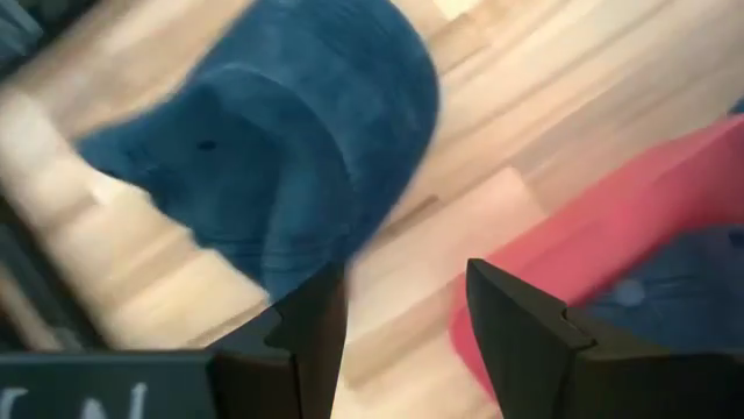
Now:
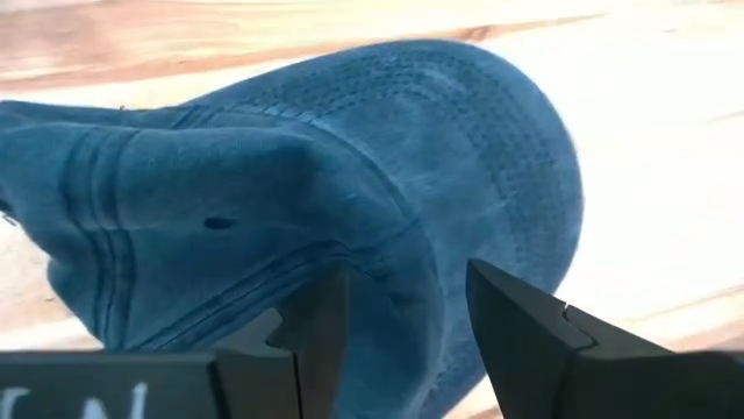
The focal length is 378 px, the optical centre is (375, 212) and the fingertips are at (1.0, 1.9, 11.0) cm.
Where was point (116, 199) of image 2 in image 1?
[147, 148]
